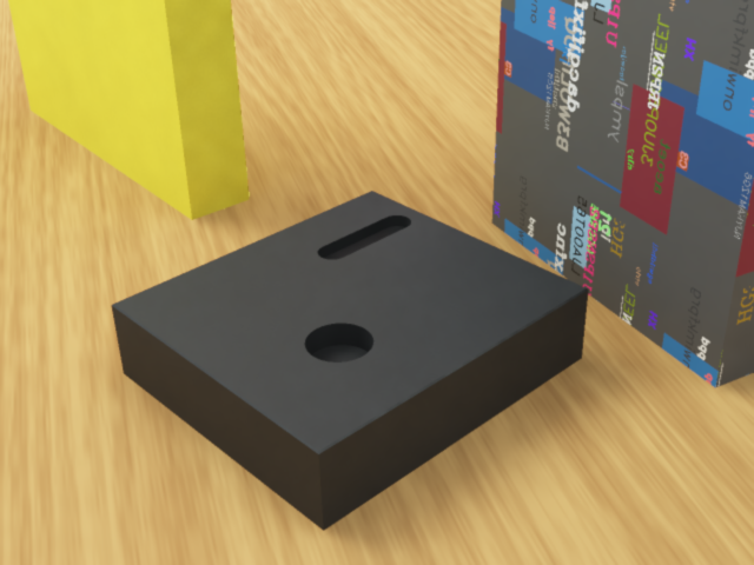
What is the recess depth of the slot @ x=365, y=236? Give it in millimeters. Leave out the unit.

4

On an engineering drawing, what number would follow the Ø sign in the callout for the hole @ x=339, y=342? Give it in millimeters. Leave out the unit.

20

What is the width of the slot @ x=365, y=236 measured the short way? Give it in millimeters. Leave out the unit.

10

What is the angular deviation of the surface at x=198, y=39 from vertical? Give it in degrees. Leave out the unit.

0

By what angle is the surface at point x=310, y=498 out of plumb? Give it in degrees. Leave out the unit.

0

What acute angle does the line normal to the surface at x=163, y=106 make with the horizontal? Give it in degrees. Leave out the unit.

0

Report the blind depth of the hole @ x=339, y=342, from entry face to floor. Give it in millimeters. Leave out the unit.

8

